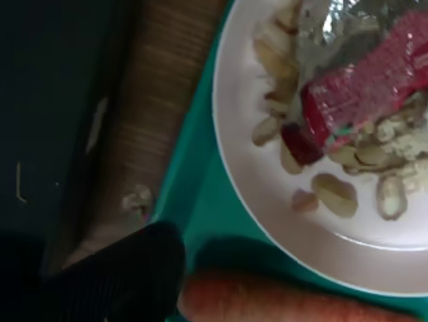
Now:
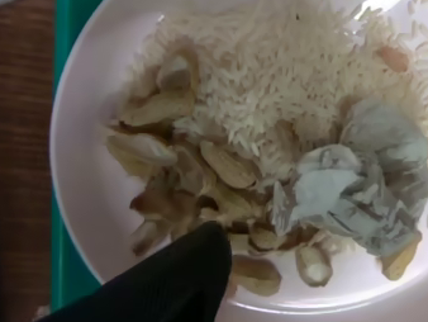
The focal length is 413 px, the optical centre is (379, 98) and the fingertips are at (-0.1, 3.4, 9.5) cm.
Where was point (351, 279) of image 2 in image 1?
[418, 219]
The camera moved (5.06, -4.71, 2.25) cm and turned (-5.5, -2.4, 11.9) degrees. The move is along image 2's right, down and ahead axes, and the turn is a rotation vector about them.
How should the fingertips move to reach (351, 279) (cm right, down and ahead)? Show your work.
Same point in image 1: (418, 219)
Lens distortion: small
Without the rotation = (418, 219) rotated by (5.5, 2.4, -11.9) degrees = (454, 166)
Parallax in y = 166 - 279 = -113 px
Pixels from centre = 166 - 98 = 68 px
Depth = (focal length · move down - pixels from centre · move ahead) / parallax = (413 · (-4.71) - 68 · 2.25) / (-113) = (-1945.23 - 153) / (-113) = -2098.23 / (-113) = 18.6 cm
Right of the camera = (x - centre x) · depth / focal length = (351 - 379) · 18.6 / 413 = -1.3 cm
Down from the camera = (y - centre y) · depth / focal length = (279 - 98) · 18.6 / 413 = 8.2 cm
Offset = (right, down, depth) - fingertips = (-1.3, 8.2, 18.6) - (-0.1, 3.4, 9.5) = (-1.2, 4.8, 9.1) cm
Would closing now pinch that exact spot? no
